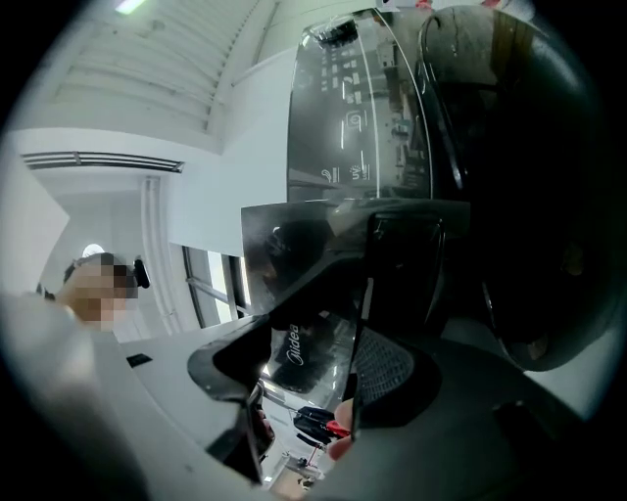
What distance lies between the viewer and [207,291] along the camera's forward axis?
2.52 metres

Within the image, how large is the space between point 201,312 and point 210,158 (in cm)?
349.4

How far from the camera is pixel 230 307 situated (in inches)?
85.40

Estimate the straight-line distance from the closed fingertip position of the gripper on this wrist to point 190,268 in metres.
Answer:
4.01

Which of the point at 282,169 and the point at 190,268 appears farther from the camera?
the point at 190,268

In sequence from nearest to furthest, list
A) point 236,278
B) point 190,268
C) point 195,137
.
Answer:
1. point 195,137
2. point 236,278
3. point 190,268

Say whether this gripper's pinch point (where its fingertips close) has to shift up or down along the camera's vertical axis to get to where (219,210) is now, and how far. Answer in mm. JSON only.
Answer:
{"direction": "up", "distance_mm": 479}

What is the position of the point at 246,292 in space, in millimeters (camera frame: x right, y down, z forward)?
(-1023, 696, 2142)

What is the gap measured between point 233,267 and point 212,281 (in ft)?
3.08

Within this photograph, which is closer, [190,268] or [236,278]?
[236,278]

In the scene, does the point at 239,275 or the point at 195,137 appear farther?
the point at 239,275

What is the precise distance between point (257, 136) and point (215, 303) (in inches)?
115.38

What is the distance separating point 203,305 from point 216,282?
113.0cm

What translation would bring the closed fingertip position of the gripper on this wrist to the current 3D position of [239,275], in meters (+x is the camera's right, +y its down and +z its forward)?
(-1.087, 0.371, 1.976)

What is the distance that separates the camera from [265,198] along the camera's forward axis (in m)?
1.26

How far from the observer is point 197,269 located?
107.35 inches

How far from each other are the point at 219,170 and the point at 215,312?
2.72m

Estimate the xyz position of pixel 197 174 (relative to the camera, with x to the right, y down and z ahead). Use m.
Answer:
(-1.639, -1.039, 1.679)

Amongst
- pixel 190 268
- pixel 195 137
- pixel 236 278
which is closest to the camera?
pixel 195 137

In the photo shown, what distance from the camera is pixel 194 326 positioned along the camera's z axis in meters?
3.05

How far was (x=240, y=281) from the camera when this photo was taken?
82.70 inches

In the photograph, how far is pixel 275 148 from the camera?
1145mm

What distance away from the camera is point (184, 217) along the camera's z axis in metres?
1.97

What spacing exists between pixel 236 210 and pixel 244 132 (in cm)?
85.7

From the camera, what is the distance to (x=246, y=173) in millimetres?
1311

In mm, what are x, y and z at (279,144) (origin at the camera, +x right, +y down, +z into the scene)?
(-284, -900, 1127)
